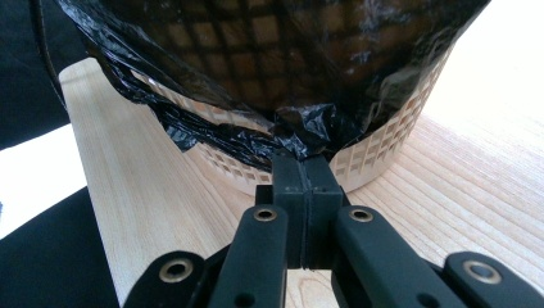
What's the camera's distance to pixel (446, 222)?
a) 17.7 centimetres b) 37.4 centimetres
a

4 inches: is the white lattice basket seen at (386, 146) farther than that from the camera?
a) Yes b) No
a

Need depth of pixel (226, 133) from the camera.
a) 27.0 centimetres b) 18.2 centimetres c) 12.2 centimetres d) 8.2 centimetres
c

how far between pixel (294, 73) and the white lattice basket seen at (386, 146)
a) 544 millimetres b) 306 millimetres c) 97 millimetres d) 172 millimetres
c

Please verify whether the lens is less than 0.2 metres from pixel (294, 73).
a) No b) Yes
b

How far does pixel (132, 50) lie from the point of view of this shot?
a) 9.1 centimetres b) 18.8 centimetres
a

